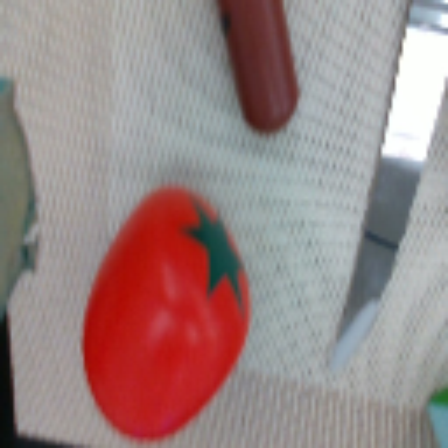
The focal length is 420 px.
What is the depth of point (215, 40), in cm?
15.0
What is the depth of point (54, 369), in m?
0.175
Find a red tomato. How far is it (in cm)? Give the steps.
Location: (169, 313)
Edge pixels: (94, 281), (238, 353)
Size in the image = √((238 - 94)² + (353 - 281)²) = 161 px
Real size ≈ 4.9 cm
Depth = focal length × real size / size in the image = 420 × 4.9 / 161 = 12.8 cm
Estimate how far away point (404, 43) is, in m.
0.146
